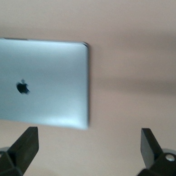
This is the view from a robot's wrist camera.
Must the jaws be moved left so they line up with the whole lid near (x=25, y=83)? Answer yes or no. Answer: Yes
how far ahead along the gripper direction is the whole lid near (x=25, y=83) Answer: Approx. 23.6cm
